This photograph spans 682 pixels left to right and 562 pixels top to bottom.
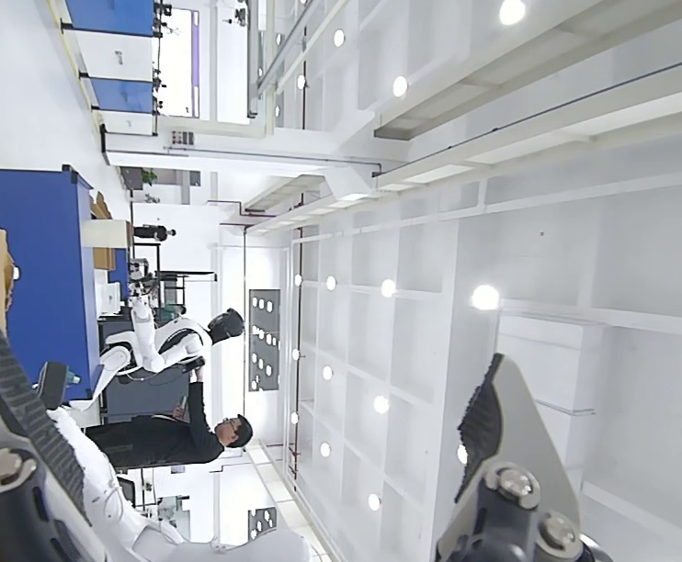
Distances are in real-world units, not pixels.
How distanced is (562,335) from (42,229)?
6.58 metres

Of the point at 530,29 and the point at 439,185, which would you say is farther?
the point at 439,185

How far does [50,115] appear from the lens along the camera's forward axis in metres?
3.74

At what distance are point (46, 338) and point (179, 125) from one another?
6.68 meters

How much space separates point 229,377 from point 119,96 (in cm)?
599.9

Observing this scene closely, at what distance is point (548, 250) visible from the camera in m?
6.85

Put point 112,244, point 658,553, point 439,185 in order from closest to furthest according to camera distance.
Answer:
point 112,244 < point 658,553 < point 439,185

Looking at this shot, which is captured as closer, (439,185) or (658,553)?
(658,553)

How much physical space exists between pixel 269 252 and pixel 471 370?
4.93 m

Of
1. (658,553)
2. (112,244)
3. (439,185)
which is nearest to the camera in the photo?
(112,244)

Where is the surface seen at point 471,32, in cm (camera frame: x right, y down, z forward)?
(171.2, -328.7, 657.0)

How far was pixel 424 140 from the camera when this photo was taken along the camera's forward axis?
830.2cm

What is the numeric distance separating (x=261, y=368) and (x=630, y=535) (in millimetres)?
7029

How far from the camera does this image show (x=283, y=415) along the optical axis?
10111 mm

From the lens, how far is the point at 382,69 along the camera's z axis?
8.27 m

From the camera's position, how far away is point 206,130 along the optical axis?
7219 mm

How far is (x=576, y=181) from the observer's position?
6.57 metres

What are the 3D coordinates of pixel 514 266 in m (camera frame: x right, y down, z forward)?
(2.614, -0.191, 7.276)

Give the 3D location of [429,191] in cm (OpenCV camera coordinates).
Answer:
(153.8, -155.7, 842.3)

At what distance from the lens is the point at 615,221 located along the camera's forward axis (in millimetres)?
6159

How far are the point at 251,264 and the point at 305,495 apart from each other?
18.392 ft

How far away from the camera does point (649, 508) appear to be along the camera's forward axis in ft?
17.97

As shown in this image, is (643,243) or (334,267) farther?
(334,267)
